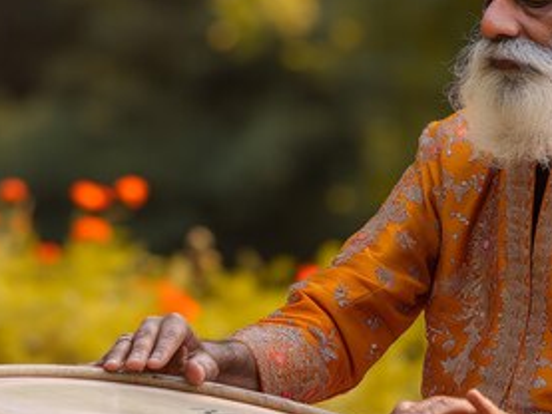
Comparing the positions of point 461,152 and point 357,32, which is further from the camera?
point 357,32

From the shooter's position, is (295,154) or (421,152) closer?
(421,152)

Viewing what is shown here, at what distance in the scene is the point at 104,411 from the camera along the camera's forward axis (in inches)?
119

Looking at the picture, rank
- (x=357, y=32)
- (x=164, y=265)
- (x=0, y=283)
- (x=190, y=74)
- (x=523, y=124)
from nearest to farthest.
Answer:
(x=523, y=124) → (x=0, y=283) → (x=164, y=265) → (x=357, y=32) → (x=190, y=74)

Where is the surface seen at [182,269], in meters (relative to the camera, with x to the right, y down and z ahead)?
(-0.32, 0.21, 6.94)

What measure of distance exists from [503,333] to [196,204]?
1523 cm

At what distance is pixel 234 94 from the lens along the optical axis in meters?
19.6

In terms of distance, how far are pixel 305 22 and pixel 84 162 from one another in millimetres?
2971

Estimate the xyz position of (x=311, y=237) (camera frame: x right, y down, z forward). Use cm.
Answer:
(33, 28, 1851)

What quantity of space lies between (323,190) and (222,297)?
1166cm

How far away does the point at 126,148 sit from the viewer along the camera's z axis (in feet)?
64.1

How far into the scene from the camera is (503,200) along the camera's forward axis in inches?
144

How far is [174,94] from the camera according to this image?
20.1 metres

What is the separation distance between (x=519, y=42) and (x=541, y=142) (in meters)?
0.17

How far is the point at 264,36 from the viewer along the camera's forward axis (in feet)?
59.7

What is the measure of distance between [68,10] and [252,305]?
16110 millimetres

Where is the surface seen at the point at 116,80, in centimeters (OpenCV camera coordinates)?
(-159, -127, 2041)

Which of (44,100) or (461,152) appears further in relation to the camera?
(44,100)

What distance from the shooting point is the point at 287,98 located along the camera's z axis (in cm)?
1897

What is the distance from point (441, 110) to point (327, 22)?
509 centimetres

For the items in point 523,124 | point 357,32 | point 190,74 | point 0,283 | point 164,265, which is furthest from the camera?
point 190,74

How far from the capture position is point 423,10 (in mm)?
14377

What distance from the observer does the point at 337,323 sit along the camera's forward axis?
3690 mm
